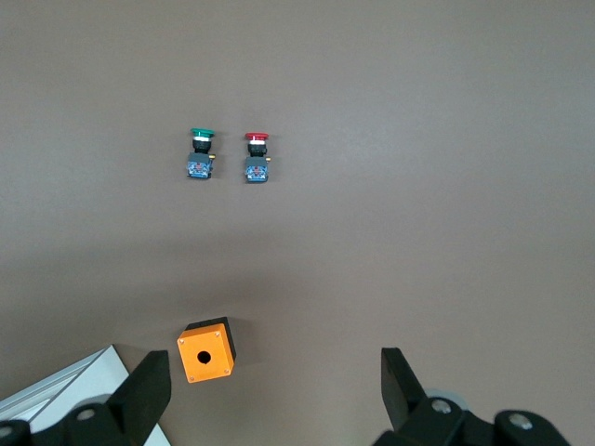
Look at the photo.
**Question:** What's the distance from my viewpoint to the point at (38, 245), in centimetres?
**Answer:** 61.3 centimetres

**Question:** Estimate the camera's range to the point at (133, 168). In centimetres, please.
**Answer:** 60.1 centimetres

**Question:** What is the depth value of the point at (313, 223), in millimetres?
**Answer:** 620 millimetres

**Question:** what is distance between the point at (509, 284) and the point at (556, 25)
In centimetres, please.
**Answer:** 44.1 centimetres

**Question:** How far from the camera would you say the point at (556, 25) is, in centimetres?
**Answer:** 58.5 centimetres

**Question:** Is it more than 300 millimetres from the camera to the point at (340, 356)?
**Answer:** yes

